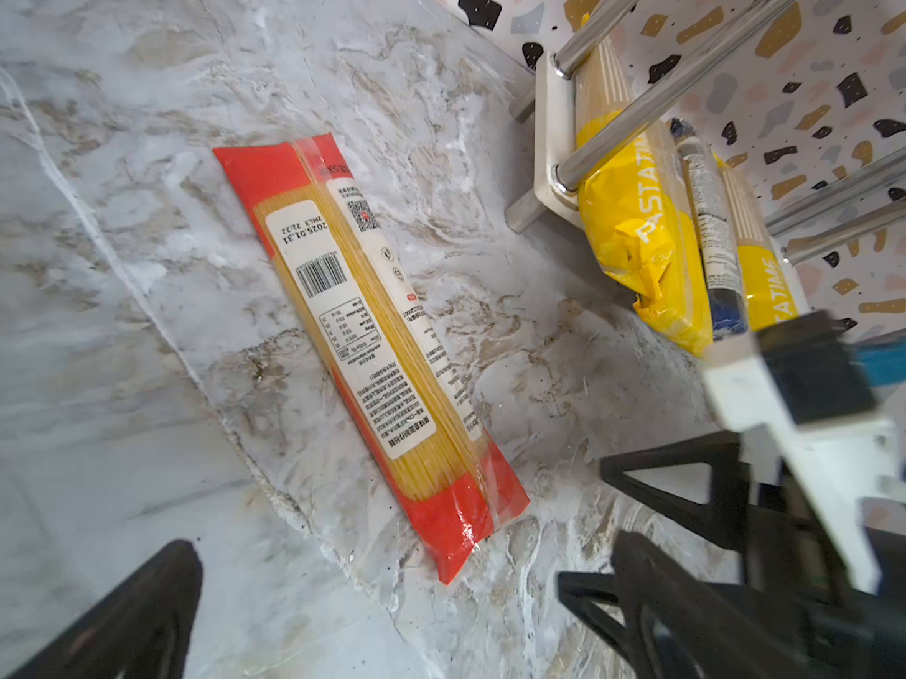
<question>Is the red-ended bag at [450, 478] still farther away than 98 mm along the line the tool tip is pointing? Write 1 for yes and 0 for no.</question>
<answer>1</answer>
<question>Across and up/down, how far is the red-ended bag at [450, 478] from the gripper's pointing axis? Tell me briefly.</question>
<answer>Move 2.8 cm right and 10.3 cm down.</answer>
